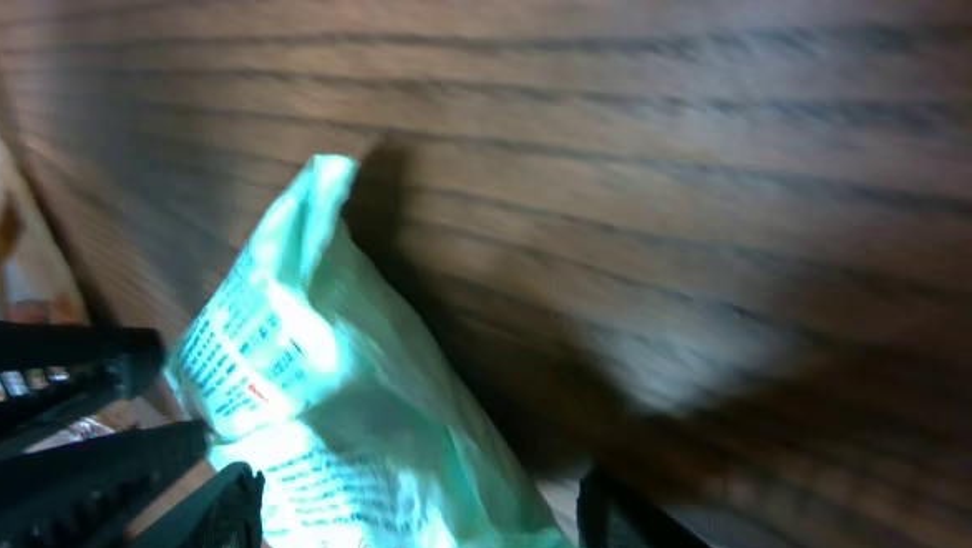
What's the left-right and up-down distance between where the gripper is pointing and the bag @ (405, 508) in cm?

left: 0.5cm and down: 0.3cm

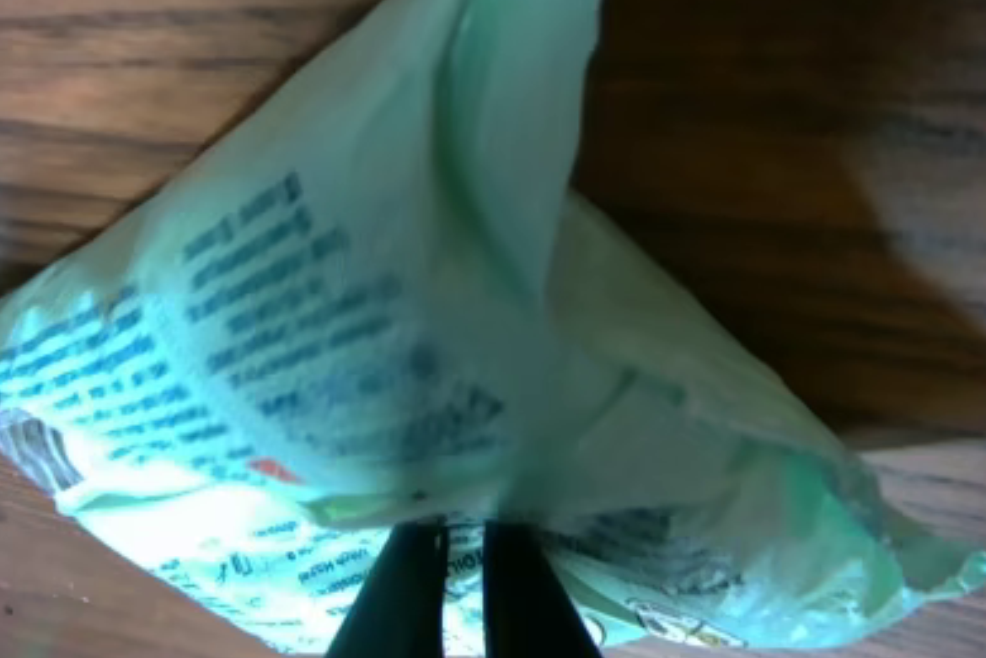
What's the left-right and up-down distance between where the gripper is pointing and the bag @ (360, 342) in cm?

left: 1.0cm and up: 4.0cm

